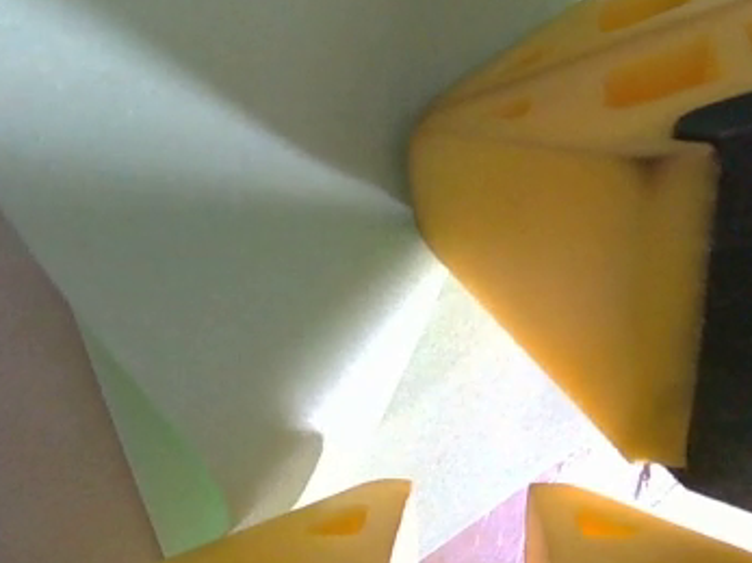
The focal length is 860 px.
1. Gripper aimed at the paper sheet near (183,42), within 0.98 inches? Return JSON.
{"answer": false}
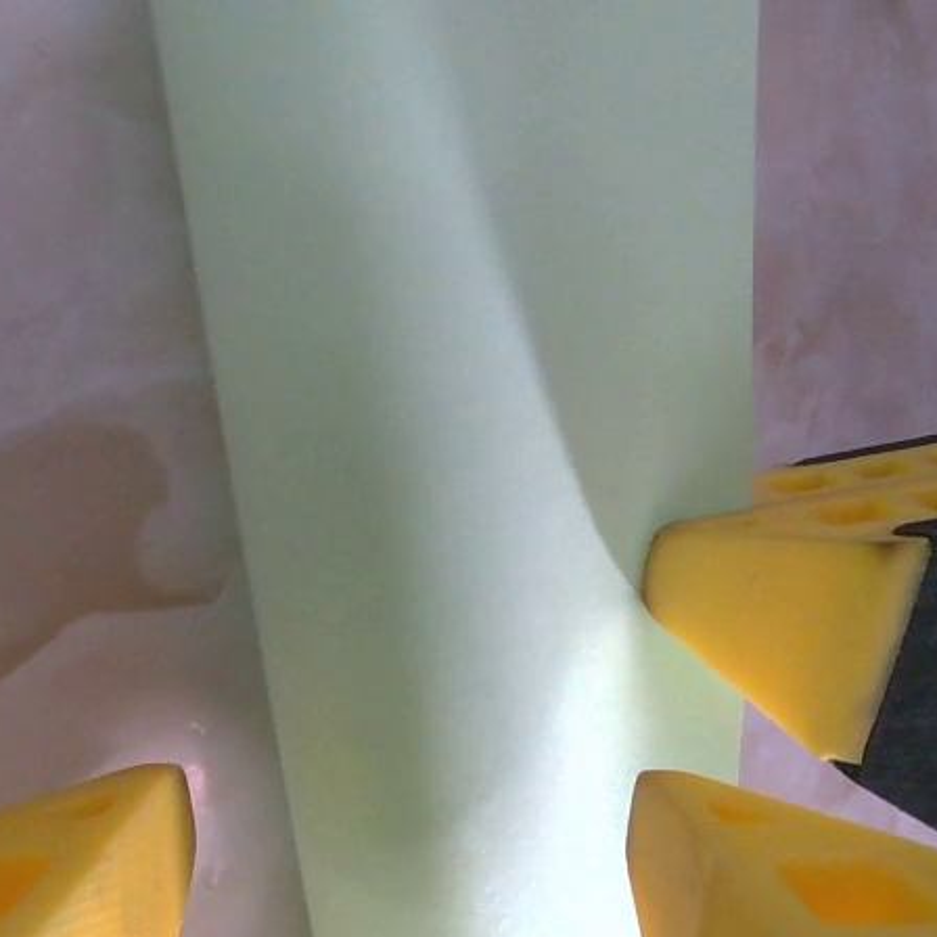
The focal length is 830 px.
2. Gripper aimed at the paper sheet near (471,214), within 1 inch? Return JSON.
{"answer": false}
